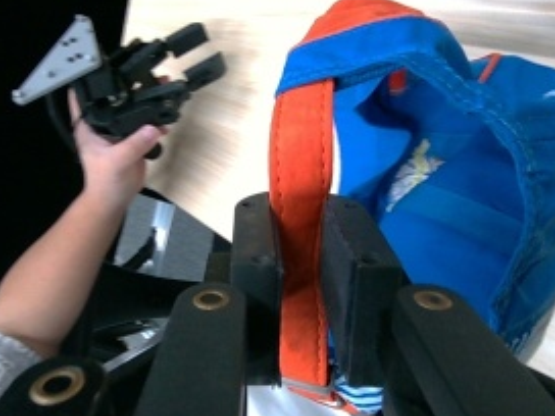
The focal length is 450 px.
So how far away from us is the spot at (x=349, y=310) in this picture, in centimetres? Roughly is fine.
8 cm
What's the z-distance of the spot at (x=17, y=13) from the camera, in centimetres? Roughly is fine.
111 cm
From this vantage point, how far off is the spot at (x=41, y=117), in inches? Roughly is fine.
50 in
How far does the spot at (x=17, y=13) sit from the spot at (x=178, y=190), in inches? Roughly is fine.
38 in
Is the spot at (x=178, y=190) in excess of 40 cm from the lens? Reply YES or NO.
YES
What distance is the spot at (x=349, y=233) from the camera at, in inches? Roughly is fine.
3 in
